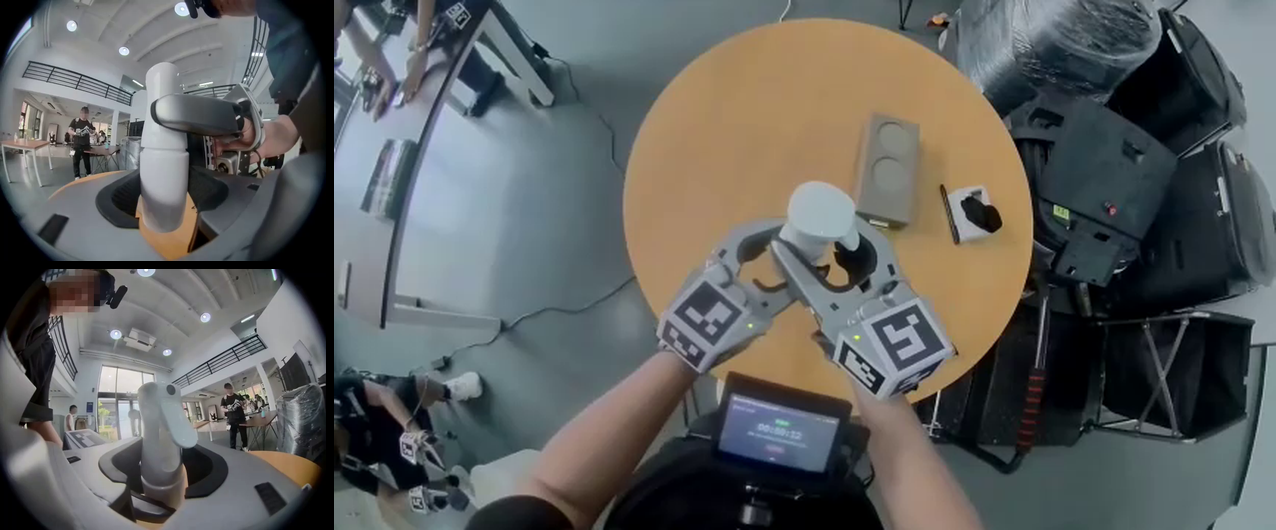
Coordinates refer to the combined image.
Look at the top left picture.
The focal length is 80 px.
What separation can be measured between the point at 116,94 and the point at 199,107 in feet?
17.27

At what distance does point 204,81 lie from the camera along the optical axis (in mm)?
5663

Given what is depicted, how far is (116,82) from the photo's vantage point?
398.5 cm

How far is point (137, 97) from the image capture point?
176.92 inches

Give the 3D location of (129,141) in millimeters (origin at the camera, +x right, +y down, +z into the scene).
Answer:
(-656, 259, 1449)

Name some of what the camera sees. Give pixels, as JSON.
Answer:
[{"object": "spray bottle", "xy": [163, 169]}]

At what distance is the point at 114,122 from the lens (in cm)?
392.7

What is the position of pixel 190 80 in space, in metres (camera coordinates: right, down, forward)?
(2.539, -4.273, 5.911)

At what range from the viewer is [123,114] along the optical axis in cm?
491.9

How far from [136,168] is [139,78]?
6.25 meters

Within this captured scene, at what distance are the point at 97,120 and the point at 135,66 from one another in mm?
5790

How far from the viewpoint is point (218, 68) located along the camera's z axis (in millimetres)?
4039

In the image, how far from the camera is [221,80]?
194.21 inches

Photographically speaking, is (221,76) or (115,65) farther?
(221,76)

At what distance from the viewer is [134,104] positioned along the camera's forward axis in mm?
4595

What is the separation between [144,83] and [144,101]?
9.033 feet

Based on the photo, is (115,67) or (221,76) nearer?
(115,67)

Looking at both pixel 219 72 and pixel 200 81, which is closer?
pixel 219 72
